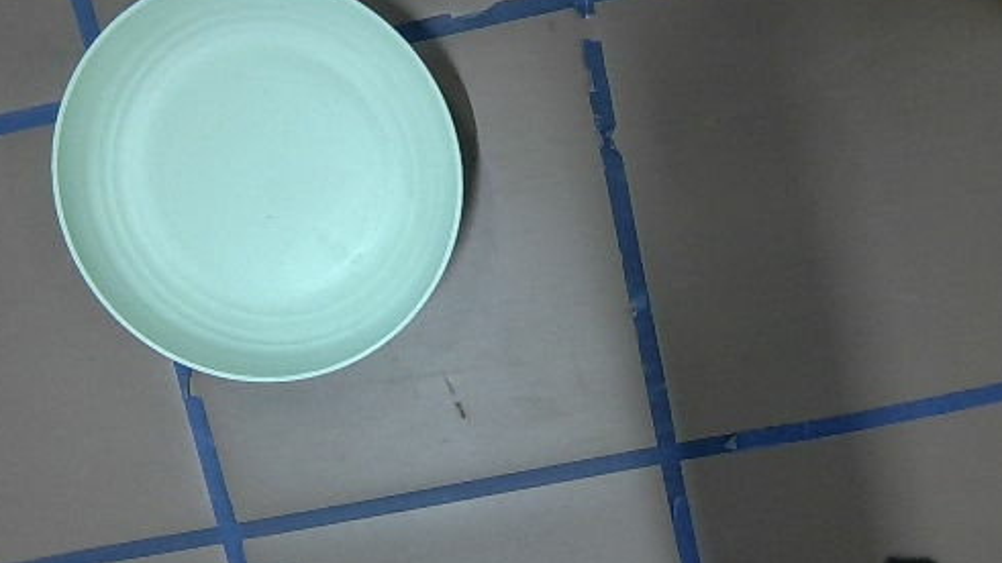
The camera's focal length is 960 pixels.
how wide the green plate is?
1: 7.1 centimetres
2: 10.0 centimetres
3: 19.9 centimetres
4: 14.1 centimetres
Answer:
3
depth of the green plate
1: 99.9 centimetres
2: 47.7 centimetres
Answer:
2
